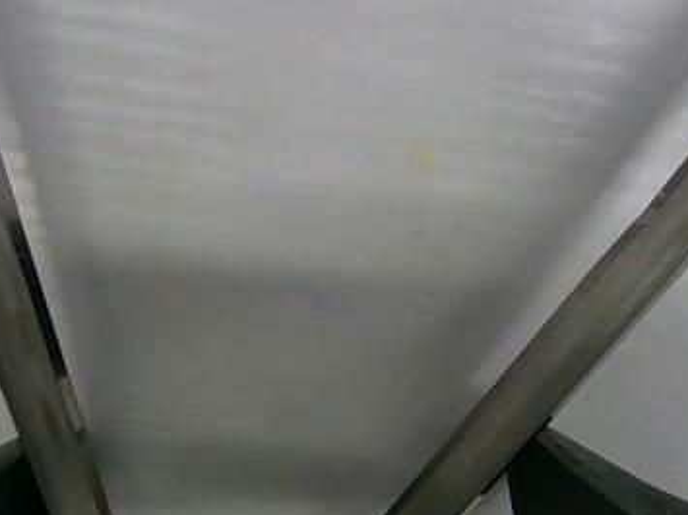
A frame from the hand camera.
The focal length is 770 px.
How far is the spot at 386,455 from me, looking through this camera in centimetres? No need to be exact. 15 centimeters
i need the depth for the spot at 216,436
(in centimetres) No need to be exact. 15 centimeters
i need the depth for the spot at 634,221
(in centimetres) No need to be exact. 13 centimeters
